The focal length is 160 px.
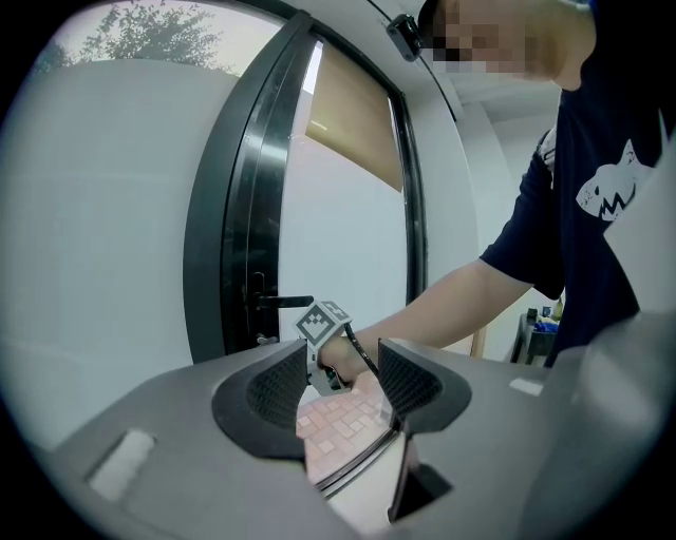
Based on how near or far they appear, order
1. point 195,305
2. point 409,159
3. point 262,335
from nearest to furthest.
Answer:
point 195,305 < point 262,335 < point 409,159

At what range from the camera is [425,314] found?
0.748ft

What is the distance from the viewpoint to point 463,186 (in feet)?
2.26

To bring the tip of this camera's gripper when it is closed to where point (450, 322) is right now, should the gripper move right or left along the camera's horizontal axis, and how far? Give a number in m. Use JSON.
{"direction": "right", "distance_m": 0.162}

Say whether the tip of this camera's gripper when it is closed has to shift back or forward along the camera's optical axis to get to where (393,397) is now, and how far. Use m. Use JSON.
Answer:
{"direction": "back", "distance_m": 0.037}

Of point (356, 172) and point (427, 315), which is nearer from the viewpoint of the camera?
point (427, 315)

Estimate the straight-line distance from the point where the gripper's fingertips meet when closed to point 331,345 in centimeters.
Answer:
16.0

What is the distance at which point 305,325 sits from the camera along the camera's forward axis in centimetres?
26.0

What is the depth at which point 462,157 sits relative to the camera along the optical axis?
2.216 feet

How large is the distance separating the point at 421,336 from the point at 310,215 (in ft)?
1.27

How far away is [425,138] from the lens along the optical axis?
0.80 meters

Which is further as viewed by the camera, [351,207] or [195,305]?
[351,207]

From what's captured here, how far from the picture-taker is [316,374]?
0.24 metres

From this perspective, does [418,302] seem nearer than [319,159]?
Yes

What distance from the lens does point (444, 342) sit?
0.22m

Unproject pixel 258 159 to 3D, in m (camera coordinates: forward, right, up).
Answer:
(0.280, -0.175, 0.230)

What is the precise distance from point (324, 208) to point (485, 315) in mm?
462

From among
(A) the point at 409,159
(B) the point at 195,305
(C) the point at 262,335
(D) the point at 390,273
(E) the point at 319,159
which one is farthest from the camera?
(A) the point at 409,159

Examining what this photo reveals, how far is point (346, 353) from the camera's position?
0.24 metres

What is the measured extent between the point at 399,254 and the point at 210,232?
740mm

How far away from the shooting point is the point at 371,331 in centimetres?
25.3

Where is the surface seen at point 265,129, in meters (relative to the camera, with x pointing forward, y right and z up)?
(0.281, -0.173, 0.322)

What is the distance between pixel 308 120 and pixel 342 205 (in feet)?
0.99

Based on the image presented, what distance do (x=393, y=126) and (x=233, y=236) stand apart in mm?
1063

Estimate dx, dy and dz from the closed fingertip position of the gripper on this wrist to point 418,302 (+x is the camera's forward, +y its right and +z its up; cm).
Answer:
(13.9, 12.4, -0.5)

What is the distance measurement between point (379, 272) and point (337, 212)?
0.988 feet

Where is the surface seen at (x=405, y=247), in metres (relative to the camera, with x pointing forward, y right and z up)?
(0.798, 0.339, 0.105)
